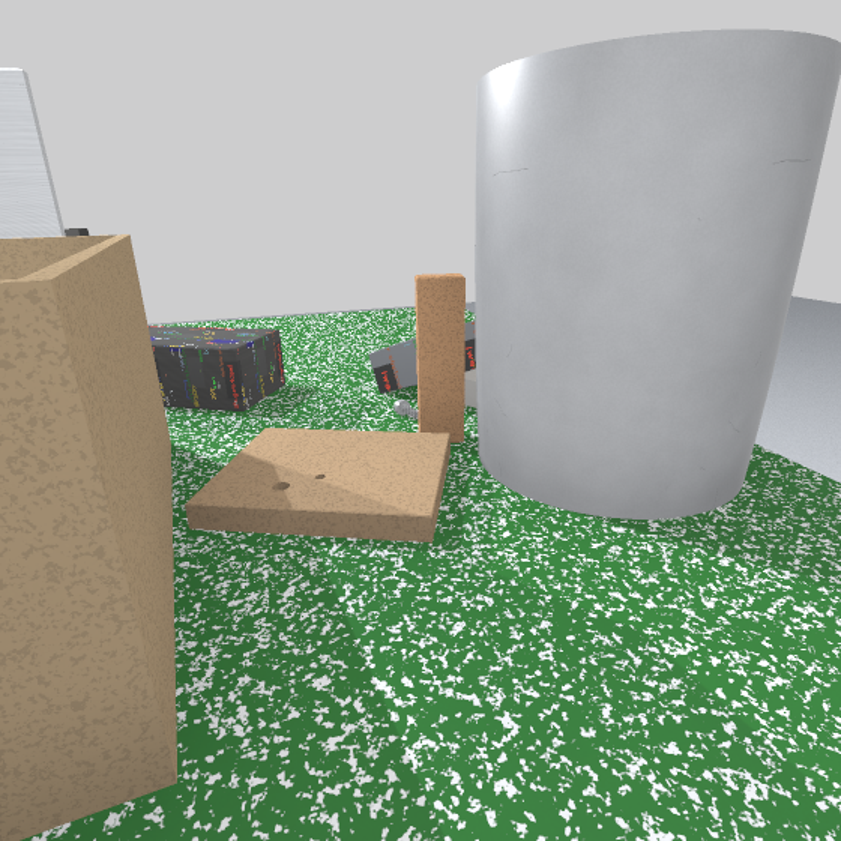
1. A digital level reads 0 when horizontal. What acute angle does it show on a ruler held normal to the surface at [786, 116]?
0 deg.
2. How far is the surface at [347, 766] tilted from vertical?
90 deg.
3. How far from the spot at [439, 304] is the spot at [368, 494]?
105 mm.
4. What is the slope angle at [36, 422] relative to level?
90 deg.
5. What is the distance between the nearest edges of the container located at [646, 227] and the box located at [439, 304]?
6 mm.
